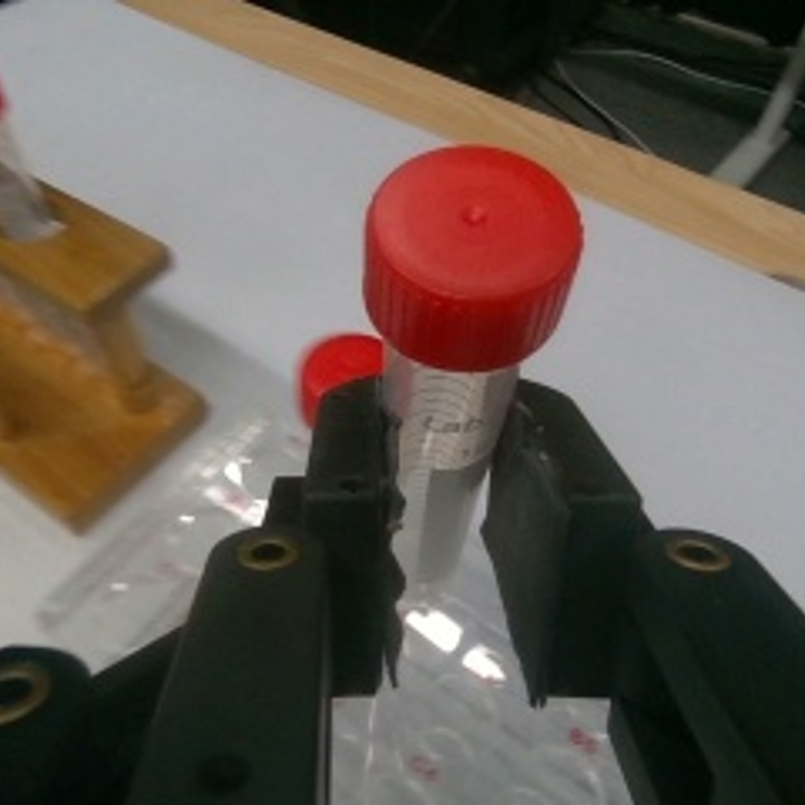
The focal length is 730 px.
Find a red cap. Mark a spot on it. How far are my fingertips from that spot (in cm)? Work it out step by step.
Where the fingertips would meet: pixel (425, 444), depth ≈ 11.2 cm
Red cap: pixel (474, 219), depth ≈ 6.7 cm
Forward = object depth - fingertip depth = 6.7 - 11.2 = -4.5 cm
Right of the fingertips ≈ 0.1 cm
Down from the fingertips ≈ -2.3 cm
Distance = √(forward² + right² + down²) = √((-4.5)² + 0.1² + (-2.3)²) = 5.1 cm
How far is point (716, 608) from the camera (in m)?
0.062
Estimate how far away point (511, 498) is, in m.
0.090
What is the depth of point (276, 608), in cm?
6.2
